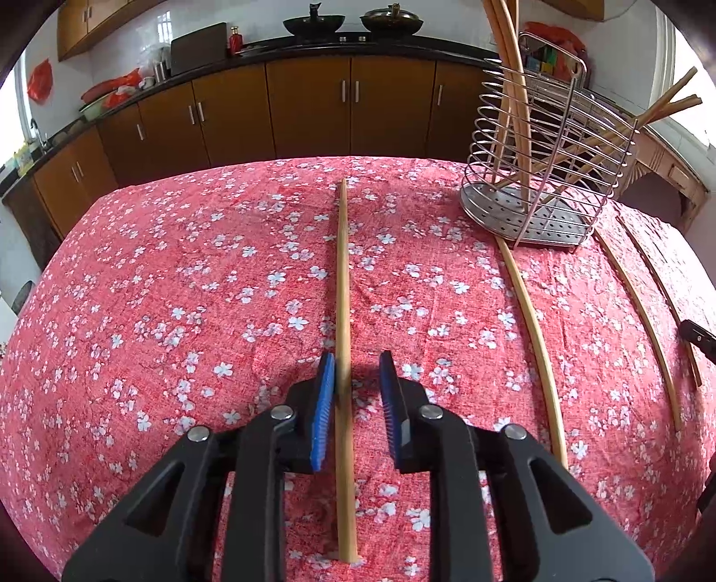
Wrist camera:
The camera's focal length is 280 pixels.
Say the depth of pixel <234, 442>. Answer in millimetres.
Pixel <234, 442> is at a depth of 69 mm.
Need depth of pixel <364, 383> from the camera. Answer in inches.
Pixel <364, 383> appears at a camera distance of 5.0 in.
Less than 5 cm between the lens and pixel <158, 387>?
Nope
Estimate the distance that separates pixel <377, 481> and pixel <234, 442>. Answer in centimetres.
A straight line from pixel <377, 481> to pixel <234, 442> would be 6.3 cm long.
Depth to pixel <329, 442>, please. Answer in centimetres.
Measured from the camera, pixel <329, 442> is 10.7 cm away.
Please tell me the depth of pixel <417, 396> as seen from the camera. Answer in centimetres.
The depth of pixel <417, 396> is 8.9 cm.
